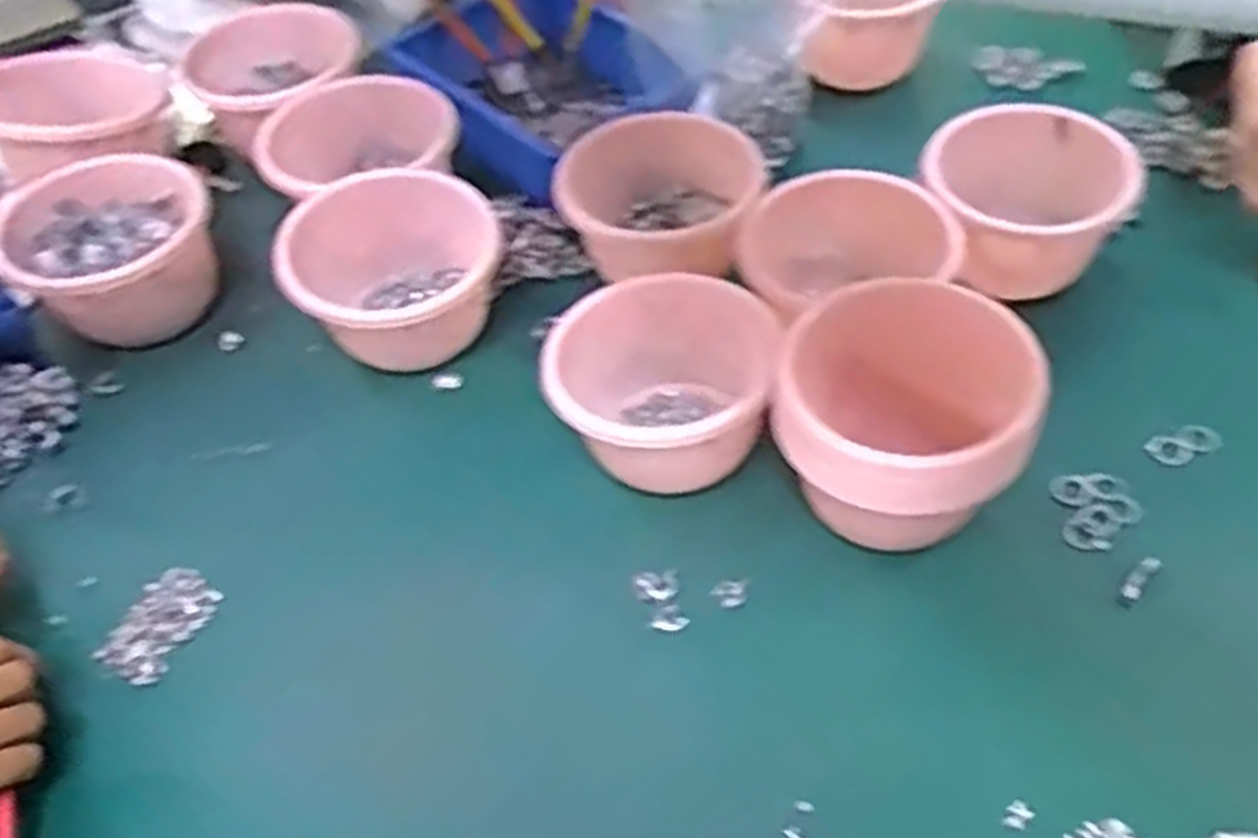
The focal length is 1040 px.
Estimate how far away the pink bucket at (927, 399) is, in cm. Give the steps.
Edges: (770, 409), (1048, 409)
Physical span ≈ 17.5 cm
Apparent span = 1048 - 770 = 278 px
Depth = focal length · physical span / apparent span = 1040 · 17.5 / 278 = 65.5 cm
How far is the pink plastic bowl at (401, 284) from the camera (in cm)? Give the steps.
Edges: (271, 263), (501, 263)
Physical span ≈ 17.1 cm
Apparent span = 501 - 271 = 230 px
Depth = focal length · physical span / apparent span = 1040 · 17.1 / 230 = 77.3 cm
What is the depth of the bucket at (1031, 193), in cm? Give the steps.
Edges: (919, 179), (1146, 179)
Physical span ≈ 17.1 cm
Apparent span = 1146 - 919 = 227 px
Depth = focal length · physical span / apparent span = 1040 · 17.1 / 227 = 78.3 cm
